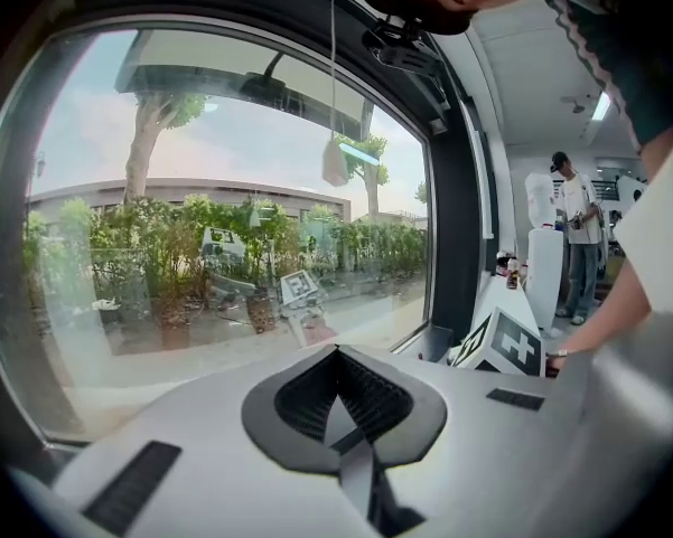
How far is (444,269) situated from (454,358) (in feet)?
1.17

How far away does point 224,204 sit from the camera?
20.0 centimetres

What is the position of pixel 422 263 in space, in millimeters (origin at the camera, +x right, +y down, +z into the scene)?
(248, -15, 457)

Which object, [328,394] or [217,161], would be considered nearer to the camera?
[328,394]

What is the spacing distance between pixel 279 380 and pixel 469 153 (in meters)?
0.58

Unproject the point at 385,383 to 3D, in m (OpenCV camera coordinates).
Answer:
(0.021, 0.050, 0.064)

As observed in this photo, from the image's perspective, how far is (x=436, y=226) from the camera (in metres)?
0.43

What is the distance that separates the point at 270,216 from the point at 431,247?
43.1cm

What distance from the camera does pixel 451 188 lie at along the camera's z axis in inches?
15.15

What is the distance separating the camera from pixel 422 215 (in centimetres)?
43.3

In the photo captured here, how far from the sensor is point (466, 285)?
393mm

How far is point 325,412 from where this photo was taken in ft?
0.29

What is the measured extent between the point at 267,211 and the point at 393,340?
41.0 cm

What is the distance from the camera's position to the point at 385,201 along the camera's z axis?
0.36 meters

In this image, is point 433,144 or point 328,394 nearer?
point 328,394

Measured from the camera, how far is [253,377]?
6.5 cm

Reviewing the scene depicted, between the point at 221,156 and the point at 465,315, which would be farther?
the point at 465,315
